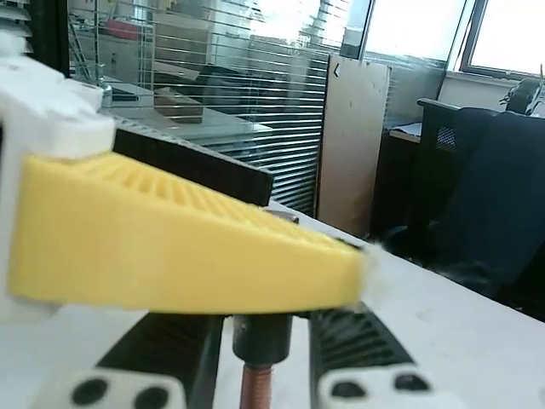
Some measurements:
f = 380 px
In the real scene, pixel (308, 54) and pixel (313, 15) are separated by 0.097 m, point to point.
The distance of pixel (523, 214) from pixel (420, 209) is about 0.217 m.
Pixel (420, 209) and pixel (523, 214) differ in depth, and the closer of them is pixel (523, 214).
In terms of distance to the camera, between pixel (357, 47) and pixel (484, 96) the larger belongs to pixel (484, 96).
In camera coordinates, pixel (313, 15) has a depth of 1.029 m.
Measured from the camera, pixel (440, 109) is 0.560 m away.
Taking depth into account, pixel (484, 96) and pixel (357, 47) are 0.974 m apart.
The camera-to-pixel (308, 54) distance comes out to 1.065 m.
